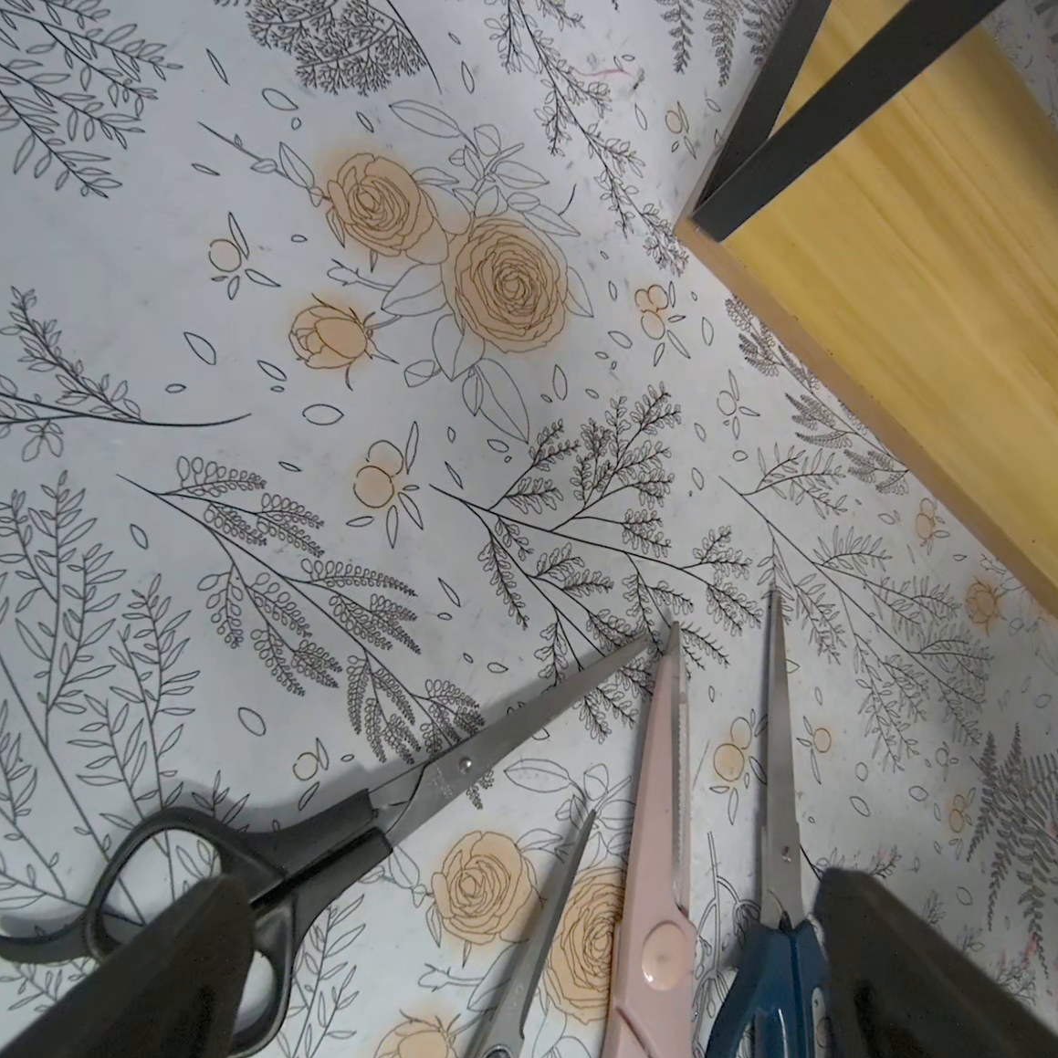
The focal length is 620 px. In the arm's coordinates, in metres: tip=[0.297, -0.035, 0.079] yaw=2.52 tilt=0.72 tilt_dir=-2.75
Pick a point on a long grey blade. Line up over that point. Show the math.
Long grey blade: pixel (428, 785)
Where the gripper would land: (409, 797)
Error right in the image ≈ 0.005 m
Error up in the image ≈ 0.002 m
Image right, in the arm's axes = (cos(yaw), sin(yaw)) = (cos(2.52), sin(2.52)) = (-0.813, 0.582)
Image up, in the arm's axes = (-sin(yaw), cos(yaw)) = (-0.582, -0.813)
Move = error right × image right + error up × image up = 0.005 × (-0.813, 0.582) + 0.002 × (-0.582, -0.813) = (-0.005, 0.001) m
Goal = tip + move = (0.297, -0.035) + (-0.005, 0.001) = (0.292, -0.034) m
Length of the move = √((-0.005)² + 0.001²) = 0.005 m
Lined up to begin with (within 0.02 m)? 0.005 < 0.02, so yes
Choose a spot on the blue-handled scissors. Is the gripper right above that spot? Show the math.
Blue-handled scissors: pixel (769, 1006)
Where the gripper would land: (409, 797)
Error right in the image ≈ 0.109 m
Error up in the image ≈ -0.066 m
Image right, in the arm's axes = (cos(yaw), sin(yaw)) = (cos(2.52), sin(2.52)) = (-0.813, 0.582)
Image up, in the arm's axes = (-sin(yaw), cos(yaw)) = (-0.582, -0.813)
Move = error right × image right + error up × image up = 0.109 × (-0.813, 0.582) + (-0.066) × (-0.582, -0.813) = (-0.050, 0.117) m
Goal = tip + move = (0.297, -0.035) + (-0.050, 0.117) = (0.247, 0.082) m
Length of the move = √((-0.050)² + 0.117²) = 0.127 m
Lined up (within 0.02 m)? 0.127 ≥ 0.02, so no
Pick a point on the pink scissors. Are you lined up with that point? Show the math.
Pink scissors: pixel (653, 937)
Where the gripper would land: (409, 797)
Error right in the image ≈ 0.070 m
Error up in the image ≈ -0.042 m
Image right, in the arm's axes = (cos(yaw), sin(yaw)) = (cos(2.52), sin(2.52)) = (-0.813, 0.582)
Image up, in the arm's axes = (-sin(yaw), cos(yaw)) = (-0.582, -0.813)
Move = error right × image right + error up × image up = 0.070 × (-0.813, 0.582) + (-0.042) × (-0.582, -0.813) = (-0.032, 0.075) m
Goal = tip + move = (0.297, -0.035) + (-0.032, 0.075) = (0.265, 0.040) m
Length of the move = √((-0.032)² + 0.075²) = 0.082 m
Lined up (within 0.02 m)? 0.082 ≥ 0.02, so no
